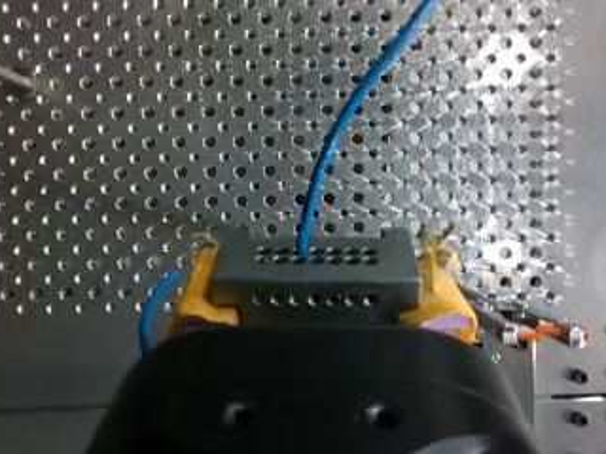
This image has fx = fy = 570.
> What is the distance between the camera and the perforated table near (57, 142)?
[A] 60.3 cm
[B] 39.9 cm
B
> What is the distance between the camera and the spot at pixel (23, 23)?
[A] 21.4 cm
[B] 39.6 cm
B
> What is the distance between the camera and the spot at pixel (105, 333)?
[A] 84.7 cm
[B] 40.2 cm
B
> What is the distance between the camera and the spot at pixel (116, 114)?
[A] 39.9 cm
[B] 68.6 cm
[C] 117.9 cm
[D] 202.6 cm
A
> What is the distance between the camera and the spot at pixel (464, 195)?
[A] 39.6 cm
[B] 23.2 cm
A
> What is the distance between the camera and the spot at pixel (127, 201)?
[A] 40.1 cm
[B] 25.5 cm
A
